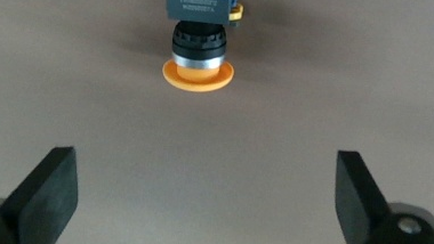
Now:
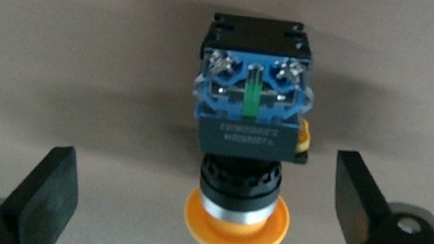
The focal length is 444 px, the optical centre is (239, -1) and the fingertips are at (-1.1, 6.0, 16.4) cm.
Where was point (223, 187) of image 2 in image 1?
[185, 44]
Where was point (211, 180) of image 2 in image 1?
[178, 41]
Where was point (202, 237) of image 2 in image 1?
[175, 82]
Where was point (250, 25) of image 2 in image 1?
out of view
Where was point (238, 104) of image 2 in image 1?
out of view
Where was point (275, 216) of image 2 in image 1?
[223, 69]
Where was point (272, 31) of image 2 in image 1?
out of view
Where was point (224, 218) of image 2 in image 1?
[188, 65]
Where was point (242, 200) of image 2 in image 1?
[198, 51]
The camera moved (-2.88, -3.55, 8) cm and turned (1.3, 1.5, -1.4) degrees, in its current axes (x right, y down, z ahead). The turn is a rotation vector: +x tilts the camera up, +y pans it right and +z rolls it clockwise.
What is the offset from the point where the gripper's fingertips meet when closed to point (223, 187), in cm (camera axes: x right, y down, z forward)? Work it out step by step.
In image 1: (185, 44)
Lens distortion: small
Corrected for the turn = (185, 44) rotated by (-1.3, -1.5, 1.4) degrees = (172, 53)
Disparity in y = 53 - 187 = -134 px
Pixels from centre = 53 - (-1) = 54 px
Depth = (focal length * move down - pixels from centre * move ahead) / disparity = (444 * (-3.55) - 54 * 8) / (-134) = (-1576.2 - 432) / (-134) = -2008.2 / (-134) = 15.0 cm
Right of the camera = (x - centre x) * depth / focal length = (223 - 239) * 15.0 / 444 = -0.5 cm
Down from the camera = (y - centre y) * depth / focal length = (187 - (-1)) * 15.0 / 444 = 6.4 cm
From the fingertips = (right, down, depth) - fingertips = (-0.5, 6.4, 15.0) - (-1.1, 6.0, 16.4) = (0.6, 0.4, -1.4) cm
Would the fingertips close on that exact spot? yes
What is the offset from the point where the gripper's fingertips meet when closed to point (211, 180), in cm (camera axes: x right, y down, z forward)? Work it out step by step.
In image 1: (178, 41)
Lens distortion: small
Corrected for the turn = (178, 41) rotated by (-1.3, -1.5, 1.4) degrees = (165, 50)
Disparity in y = 50 - 180 = -130 px
Pixels from centre = 50 - (-1) = 51 px
Depth = (focal length * move down - pixels from centre * move ahead) / disparity = (444 * (-3.55) - 51 * 8) / (-130) = (-1576.2 - 408) / (-130) = -1984.2 / (-130) = 15.3 cm
Right of the camera = (x - centre x) * depth / focal length = (211 - 239) * 15.3 / 444 = -1.0 cm
Down from the camera = (y - centre y) * depth / focal length = (180 - (-1)) * 15.3 / 444 = 6.2 cm
From the fingertips = (right, down, depth) - fingertips = (-1.0, 6.2, 15.3) - (-1.1, 6.0, 16.4) = (0.1, 0.2, -1.1) cm
Would the fingertips close on that exact spot? yes
